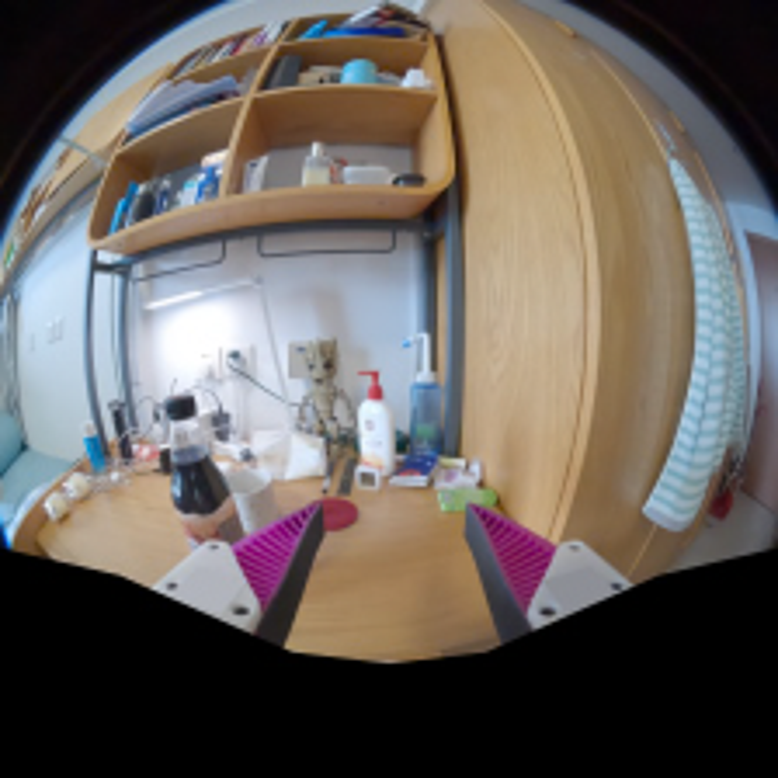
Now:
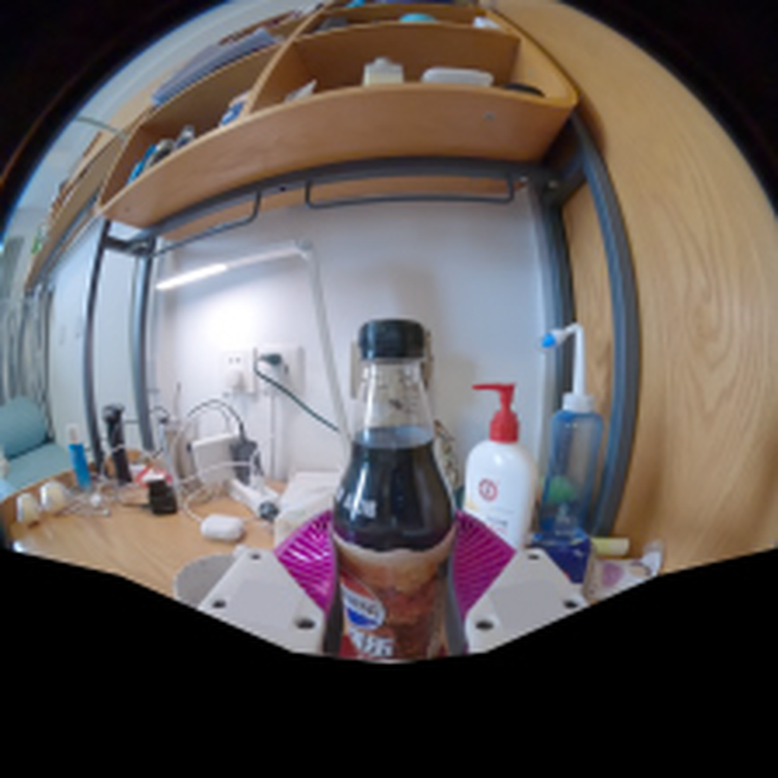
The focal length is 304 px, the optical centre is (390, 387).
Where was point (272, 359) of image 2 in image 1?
[233, 355]
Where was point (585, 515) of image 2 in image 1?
[439, 443]
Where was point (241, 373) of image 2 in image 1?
[210, 365]
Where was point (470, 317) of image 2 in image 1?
[365, 321]
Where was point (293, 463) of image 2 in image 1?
[251, 425]
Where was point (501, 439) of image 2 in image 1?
[374, 398]
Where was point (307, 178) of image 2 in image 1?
[259, 233]
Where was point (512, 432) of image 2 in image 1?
[379, 395]
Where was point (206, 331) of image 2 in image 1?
[180, 335]
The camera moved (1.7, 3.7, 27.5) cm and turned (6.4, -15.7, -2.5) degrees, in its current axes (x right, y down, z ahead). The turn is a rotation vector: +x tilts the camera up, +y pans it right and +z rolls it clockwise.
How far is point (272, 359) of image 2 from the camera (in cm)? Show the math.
Match in image 1: (233, 355)
Lens distortion: too large to triangulate
Estimated depth ≈ 50.1 cm
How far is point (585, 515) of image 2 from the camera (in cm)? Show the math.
Match in image 1: (439, 443)
Lens distortion: too large to triangulate
Estimated depth ≈ 30.0 cm
